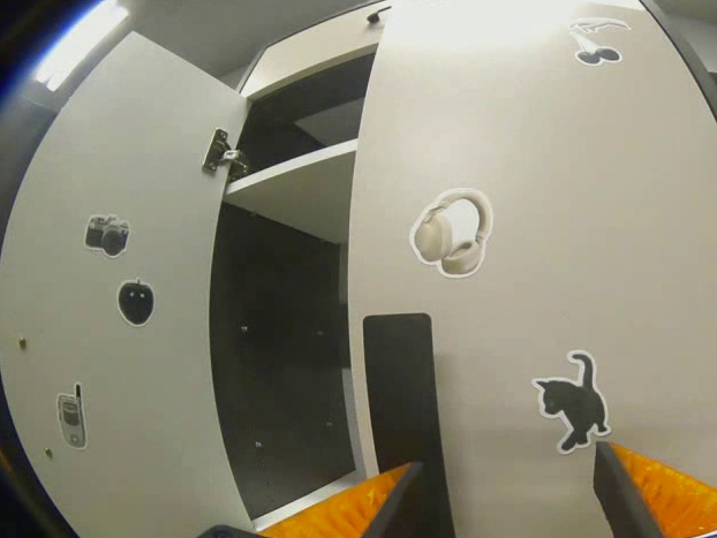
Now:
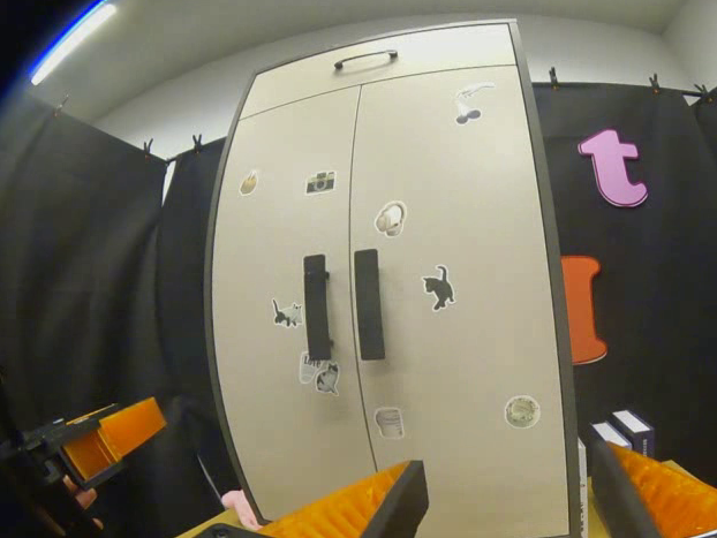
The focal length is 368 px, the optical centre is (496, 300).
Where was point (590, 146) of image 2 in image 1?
hidden
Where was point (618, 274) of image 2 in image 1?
out of view
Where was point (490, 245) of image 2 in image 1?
[678, 303]
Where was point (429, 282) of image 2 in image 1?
[552, 382]
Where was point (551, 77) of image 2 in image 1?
hidden
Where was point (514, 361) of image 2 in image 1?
hidden
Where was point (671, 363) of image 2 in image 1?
out of view
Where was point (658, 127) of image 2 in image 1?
out of view
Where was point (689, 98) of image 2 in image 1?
out of view
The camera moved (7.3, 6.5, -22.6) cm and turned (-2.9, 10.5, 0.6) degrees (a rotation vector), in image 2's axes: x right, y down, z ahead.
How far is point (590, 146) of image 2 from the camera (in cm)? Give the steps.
In image 1: hidden, so can't triangulate
Depth ≈ 94.5 cm
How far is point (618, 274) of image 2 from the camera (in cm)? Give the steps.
In image 1: out of view, so can't triangulate
Depth ≈ 93.8 cm
